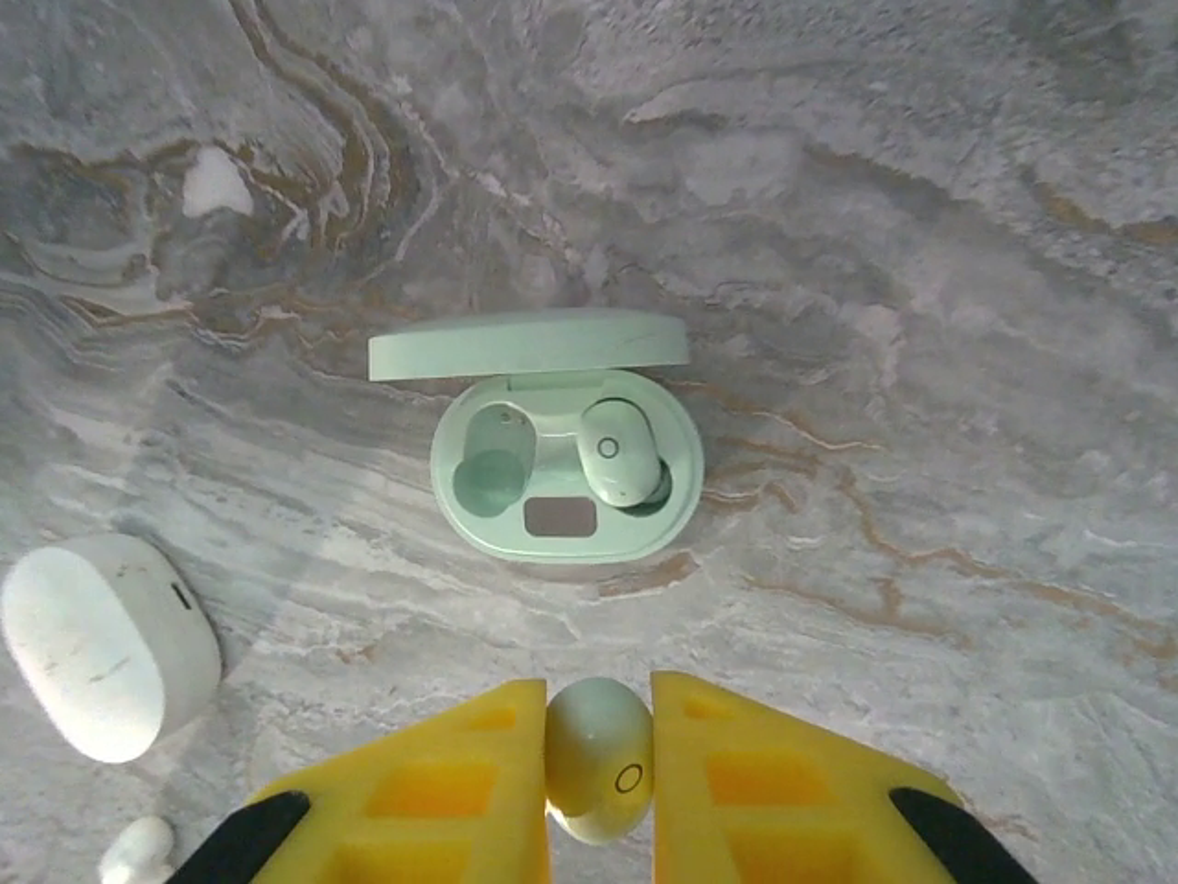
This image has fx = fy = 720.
Could you tell me how long the earbud near 615,441 is in the real world (cm)? Digits only.
Answer: 2
Where along the depth axis is the pale green charging case, counting from the camera (cm)? Digits only.
Answer: 15
Determine whether the earbud near 615,441 is narrower than 3 centimetres.
Answer: yes
